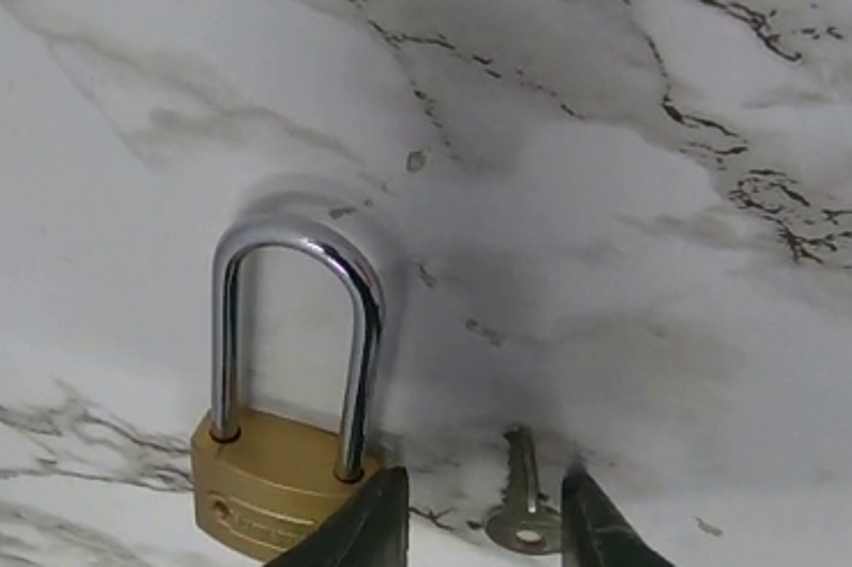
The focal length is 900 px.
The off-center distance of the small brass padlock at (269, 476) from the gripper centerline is thirty-four millimetres to the left.
